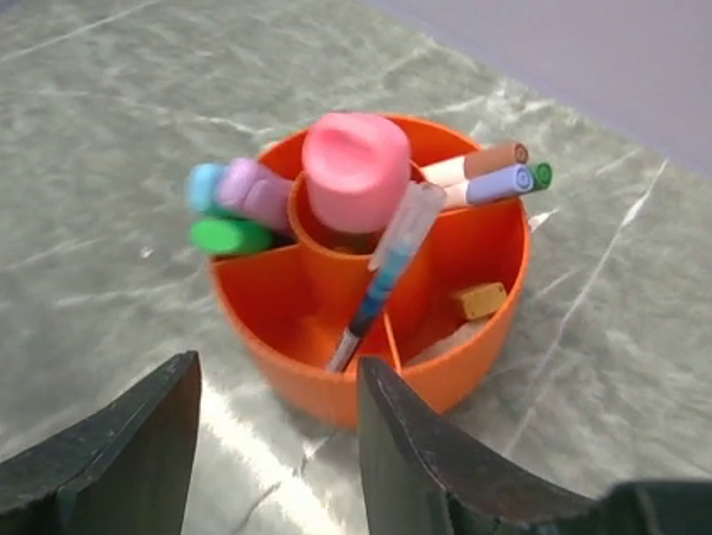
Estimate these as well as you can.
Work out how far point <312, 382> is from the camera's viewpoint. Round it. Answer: 28 cm
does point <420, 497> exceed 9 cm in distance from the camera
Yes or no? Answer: no
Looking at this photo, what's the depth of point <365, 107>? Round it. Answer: 49 cm
